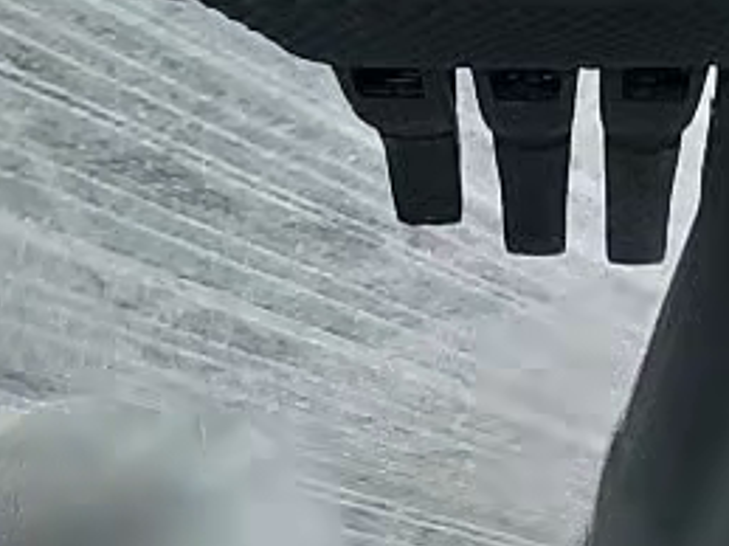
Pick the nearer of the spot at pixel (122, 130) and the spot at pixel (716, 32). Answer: the spot at pixel (716, 32)
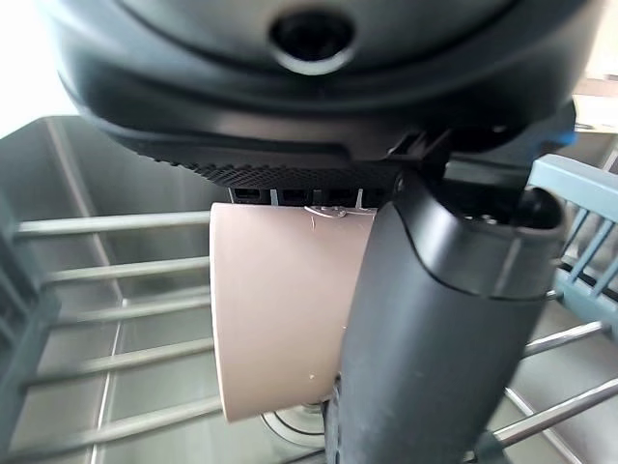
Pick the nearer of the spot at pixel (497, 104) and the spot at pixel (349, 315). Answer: the spot at pixel (497, 104)
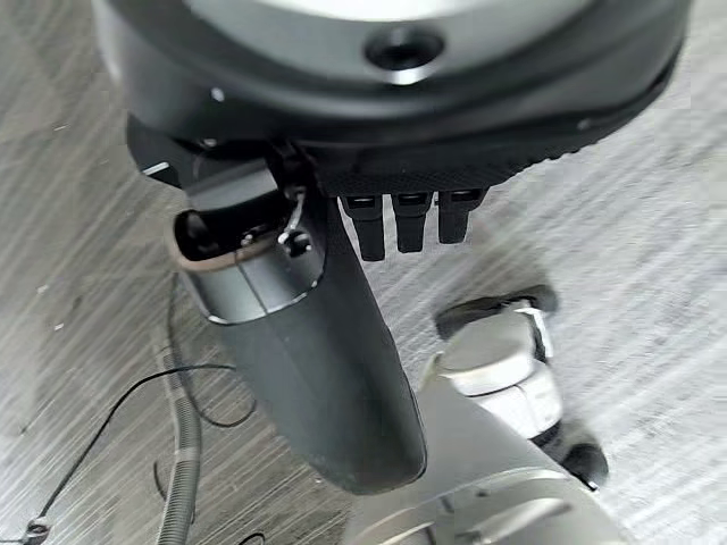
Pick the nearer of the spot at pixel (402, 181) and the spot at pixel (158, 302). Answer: the spot at pixel (402, 181)
